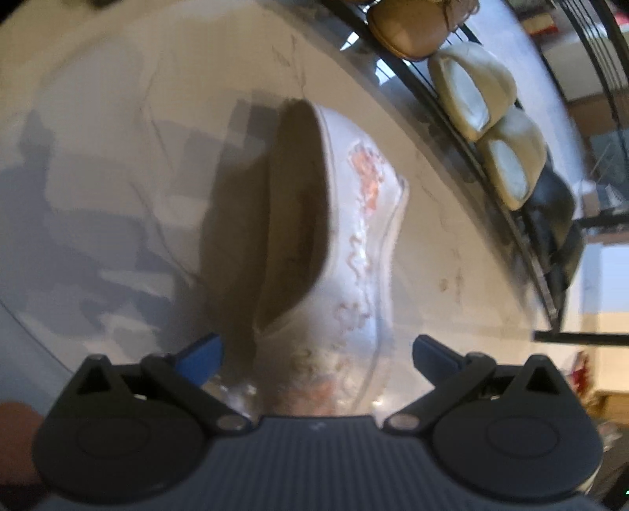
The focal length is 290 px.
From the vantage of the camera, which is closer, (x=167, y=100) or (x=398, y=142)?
(x=167, y=100)

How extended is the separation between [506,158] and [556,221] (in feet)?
0.502

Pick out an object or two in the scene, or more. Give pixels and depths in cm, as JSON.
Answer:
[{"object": "white flat", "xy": [354, 244], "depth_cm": 15.5}]

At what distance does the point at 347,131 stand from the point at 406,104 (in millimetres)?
183

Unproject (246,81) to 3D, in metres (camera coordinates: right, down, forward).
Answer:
(-0.056, -0.153, 0.201)

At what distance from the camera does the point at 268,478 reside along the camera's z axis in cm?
4.3

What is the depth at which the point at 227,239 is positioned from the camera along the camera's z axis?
192mm

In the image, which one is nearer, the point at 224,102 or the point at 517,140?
the point at 224,102

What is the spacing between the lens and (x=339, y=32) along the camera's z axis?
0.253 meters

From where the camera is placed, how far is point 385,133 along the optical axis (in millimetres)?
271

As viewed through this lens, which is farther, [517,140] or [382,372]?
[517,140]

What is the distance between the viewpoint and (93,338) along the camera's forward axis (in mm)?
144

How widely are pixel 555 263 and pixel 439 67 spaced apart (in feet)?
1.145

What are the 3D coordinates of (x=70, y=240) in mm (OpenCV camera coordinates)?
(-158, -18, 139)

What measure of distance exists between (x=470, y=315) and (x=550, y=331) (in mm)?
291

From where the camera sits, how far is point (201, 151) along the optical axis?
184 mm

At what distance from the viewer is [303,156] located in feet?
0.547

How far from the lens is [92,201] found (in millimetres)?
147
